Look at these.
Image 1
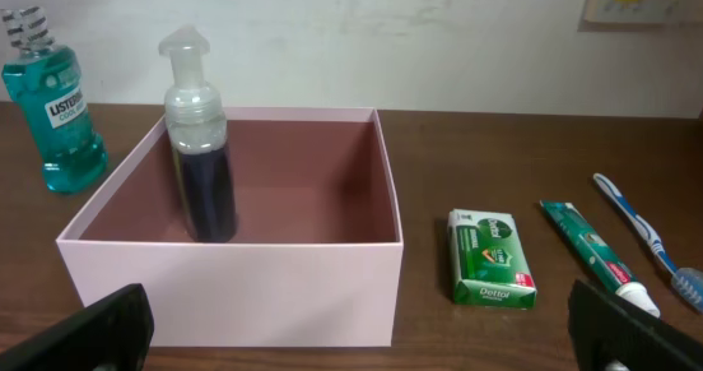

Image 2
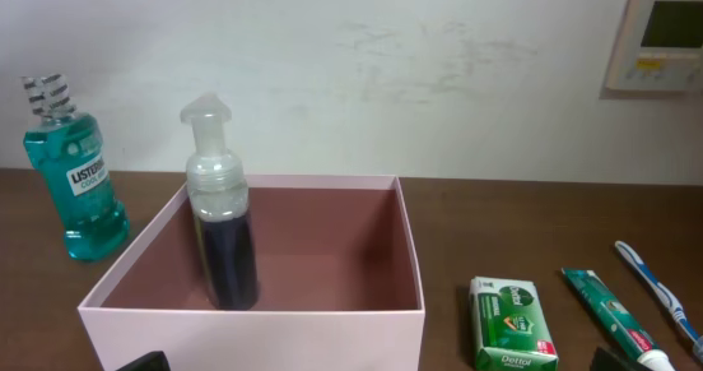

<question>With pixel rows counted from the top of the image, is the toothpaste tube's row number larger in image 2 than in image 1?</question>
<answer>Yes.</answer>
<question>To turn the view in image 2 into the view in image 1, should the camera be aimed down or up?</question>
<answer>Down.</answer>
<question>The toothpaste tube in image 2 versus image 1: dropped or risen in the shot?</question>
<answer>Dropped.</answer>
